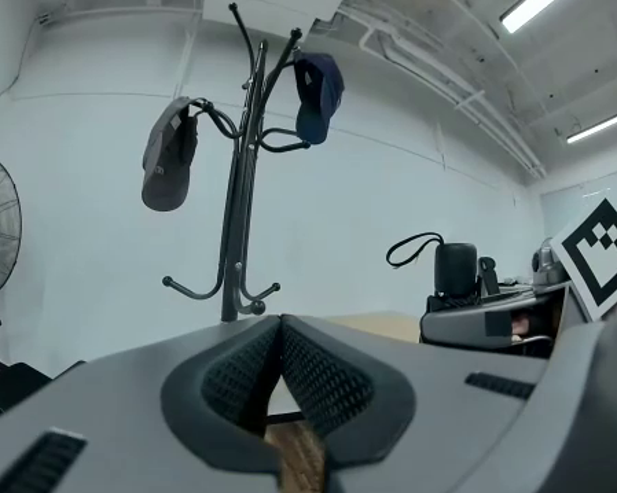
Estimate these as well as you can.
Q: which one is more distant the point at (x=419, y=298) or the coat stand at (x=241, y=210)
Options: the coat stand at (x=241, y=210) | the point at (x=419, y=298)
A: the point at (x=419, y=298)
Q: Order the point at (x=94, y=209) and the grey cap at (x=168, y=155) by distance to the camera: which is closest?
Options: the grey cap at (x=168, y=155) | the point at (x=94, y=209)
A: the grey cap at (x=168, y=155)
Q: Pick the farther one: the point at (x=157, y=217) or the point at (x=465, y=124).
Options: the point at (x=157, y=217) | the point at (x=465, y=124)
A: the point at (x=465, y=124)
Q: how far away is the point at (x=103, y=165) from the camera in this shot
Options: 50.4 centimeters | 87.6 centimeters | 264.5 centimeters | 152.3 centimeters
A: 87.6 centimeters
